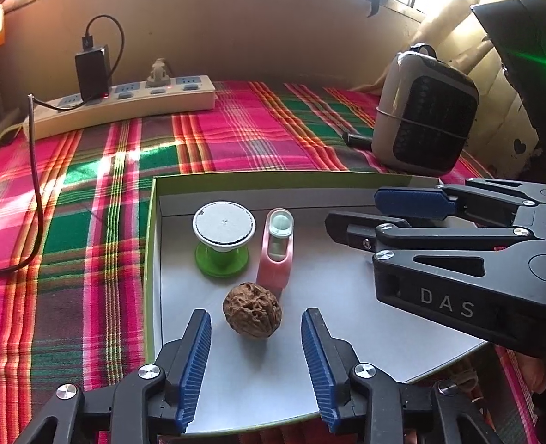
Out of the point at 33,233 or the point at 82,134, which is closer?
the point at 33,233

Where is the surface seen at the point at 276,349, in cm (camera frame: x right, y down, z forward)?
(0.3, 6.7, 13.9)

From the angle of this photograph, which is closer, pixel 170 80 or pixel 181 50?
pixel 170 80

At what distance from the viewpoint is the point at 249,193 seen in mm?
195

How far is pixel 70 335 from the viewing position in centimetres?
12.1

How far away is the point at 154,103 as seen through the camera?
0.299 meters

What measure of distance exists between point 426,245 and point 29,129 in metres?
0.216

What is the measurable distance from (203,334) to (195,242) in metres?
0.086

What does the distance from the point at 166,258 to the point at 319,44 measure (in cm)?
48.4

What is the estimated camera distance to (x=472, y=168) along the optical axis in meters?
0.376

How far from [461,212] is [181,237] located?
0.176 metres

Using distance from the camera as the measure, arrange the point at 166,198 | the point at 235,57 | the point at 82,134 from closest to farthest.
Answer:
the point at 166,198 < the point at 82,134 < the point at 235,57

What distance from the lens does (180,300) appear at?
14.8 cm

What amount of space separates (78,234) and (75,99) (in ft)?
0.775

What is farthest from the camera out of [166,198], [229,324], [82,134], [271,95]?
[271,95]

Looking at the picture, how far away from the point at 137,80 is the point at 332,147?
1.169 feet

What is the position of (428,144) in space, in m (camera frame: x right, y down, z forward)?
(0.166, -0.084, 0.265)

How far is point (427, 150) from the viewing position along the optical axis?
26.9 cm

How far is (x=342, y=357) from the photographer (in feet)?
0.270

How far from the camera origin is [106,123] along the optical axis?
28.8 centimetres

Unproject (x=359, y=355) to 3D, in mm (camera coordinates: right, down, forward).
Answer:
(50, 74, 143)

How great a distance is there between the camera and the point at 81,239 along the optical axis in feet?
0.547

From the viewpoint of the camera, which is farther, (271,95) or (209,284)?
(271,95)
